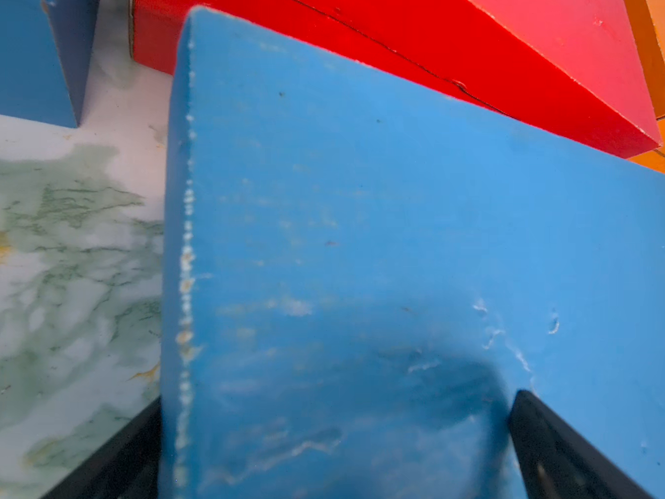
Question: What depth would a depth sensor at the camera report for the point at <140, 143>?
Answer: ~16.5 cm

Question: Checking: how far is the point at <579, 347> from my camera right now?
Answer: ~12.5 cm

Question: How far away does the point at <60, 451> sit from the point where this was shot?
Answer: ~13.6 cm

Question: Where along the depth axis is the point at <94, 178>, counting from the camera?
Answer: ~15.3 cm

Question: Tell which is farther away: the point at <33, 367> or the point at <135, 154>.
Answer: the point at <135, 154>

Question: Find the depth of the point at <72, 384>.
Answer: ~14.0 cm

